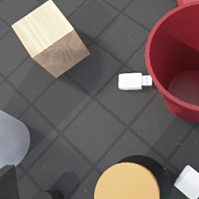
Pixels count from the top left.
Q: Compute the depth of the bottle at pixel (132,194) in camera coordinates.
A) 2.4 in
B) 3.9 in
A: B
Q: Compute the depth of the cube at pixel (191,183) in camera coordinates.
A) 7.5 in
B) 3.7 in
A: A
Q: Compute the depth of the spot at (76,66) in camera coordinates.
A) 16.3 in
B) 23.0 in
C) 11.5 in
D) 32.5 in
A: C
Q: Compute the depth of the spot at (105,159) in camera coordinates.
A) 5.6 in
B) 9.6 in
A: B
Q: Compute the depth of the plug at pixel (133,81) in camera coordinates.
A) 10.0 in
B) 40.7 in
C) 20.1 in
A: A
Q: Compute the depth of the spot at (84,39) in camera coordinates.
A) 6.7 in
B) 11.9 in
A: B
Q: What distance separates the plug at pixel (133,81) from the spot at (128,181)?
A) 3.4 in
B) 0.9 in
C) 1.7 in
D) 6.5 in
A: D
